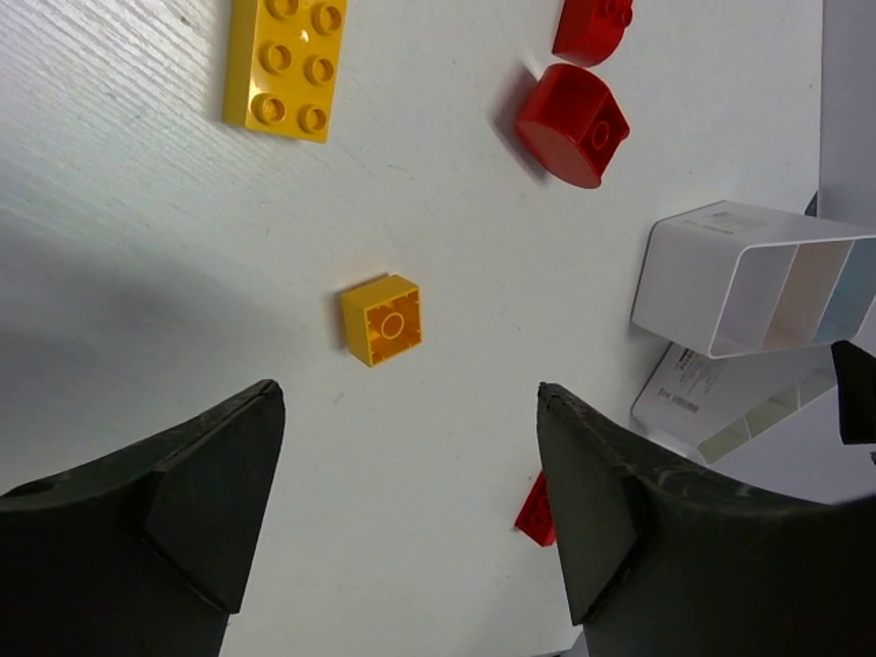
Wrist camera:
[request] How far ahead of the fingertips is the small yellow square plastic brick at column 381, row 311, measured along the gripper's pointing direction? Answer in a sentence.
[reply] Measured along the approach axis, the fingertips are short of the small yellow square plastic brick at column 381, row 311 by 8.1 centimetres.
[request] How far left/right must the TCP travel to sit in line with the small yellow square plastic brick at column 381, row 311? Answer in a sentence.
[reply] The left-right offset of the small yellow square plastic brick at column 381, row 311 with respect to the end effector is 1.6 centimetres to the left.
